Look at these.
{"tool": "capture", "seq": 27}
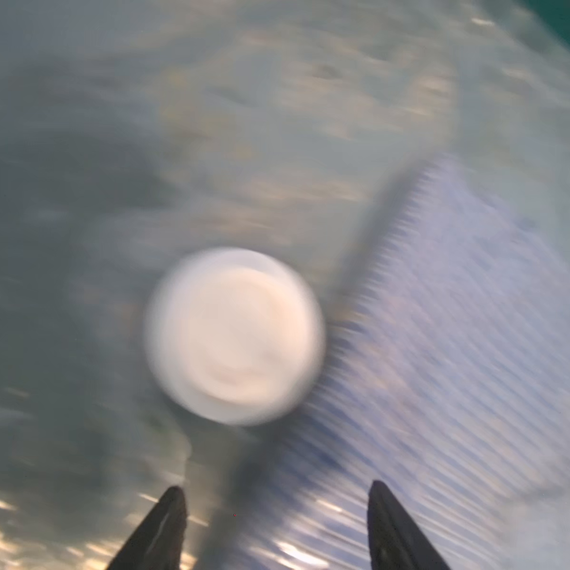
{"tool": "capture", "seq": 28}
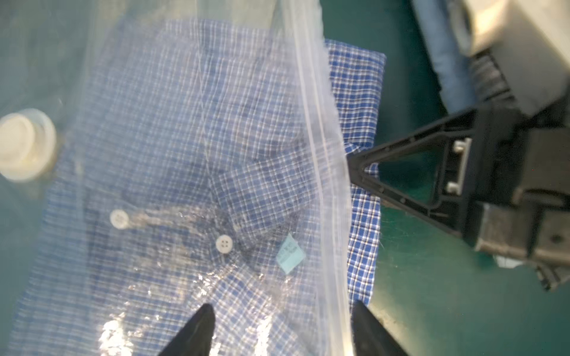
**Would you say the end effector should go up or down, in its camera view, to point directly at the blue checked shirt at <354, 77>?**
Up

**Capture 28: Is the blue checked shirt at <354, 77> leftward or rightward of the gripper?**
Right

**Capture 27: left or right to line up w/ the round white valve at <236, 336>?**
Left

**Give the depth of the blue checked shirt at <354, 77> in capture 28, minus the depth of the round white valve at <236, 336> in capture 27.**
5.9 cm

